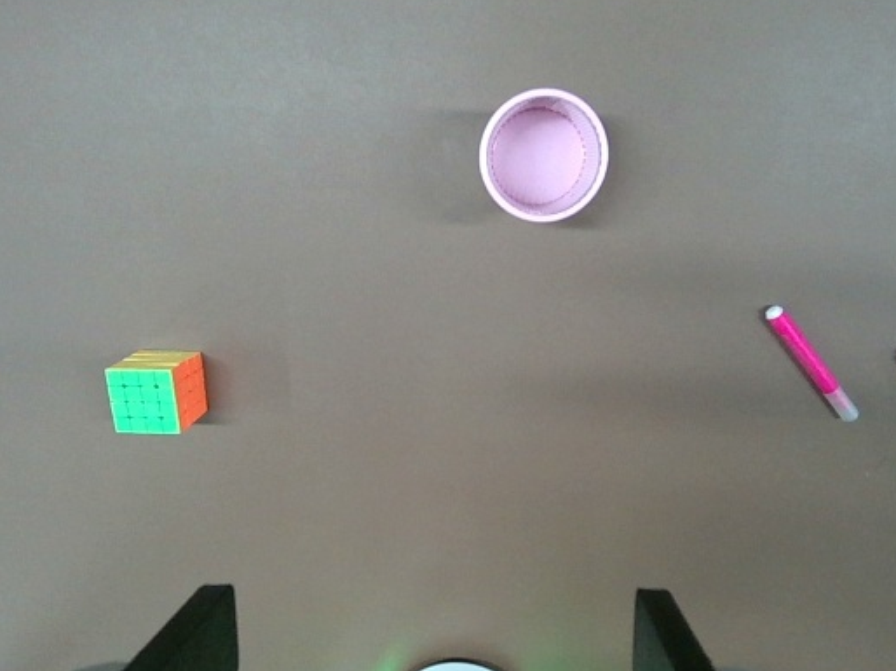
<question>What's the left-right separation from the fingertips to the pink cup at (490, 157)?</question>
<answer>Right: 2.0 cm.</answer>
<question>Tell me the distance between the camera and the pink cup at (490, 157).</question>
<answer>Around 51.1 cm.</answer>
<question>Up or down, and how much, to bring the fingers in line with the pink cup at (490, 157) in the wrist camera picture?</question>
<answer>Up: 19.5 cm.</answer>
